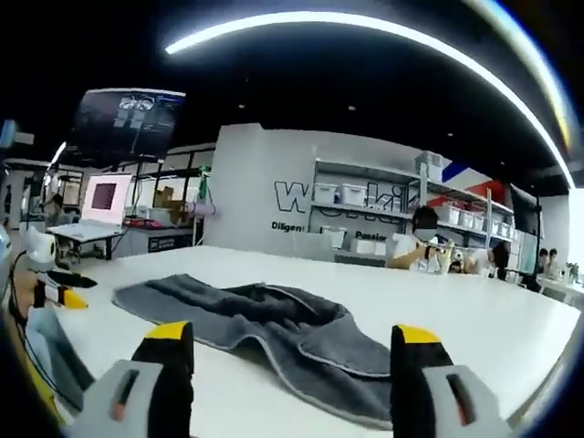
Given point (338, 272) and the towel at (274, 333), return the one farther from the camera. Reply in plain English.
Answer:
Point (338, 272) sits farther back.
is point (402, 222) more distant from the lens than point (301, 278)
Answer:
yep
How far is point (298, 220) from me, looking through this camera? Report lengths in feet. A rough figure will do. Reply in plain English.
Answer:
9 ft from the camera.
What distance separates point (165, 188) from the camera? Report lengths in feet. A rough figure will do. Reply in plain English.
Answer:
Close to 8 ft.
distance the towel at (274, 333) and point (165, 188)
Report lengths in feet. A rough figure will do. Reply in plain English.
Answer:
Estimated: 10 ft.
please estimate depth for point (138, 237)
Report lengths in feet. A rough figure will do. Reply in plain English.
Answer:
Its depth is about 6 ft.
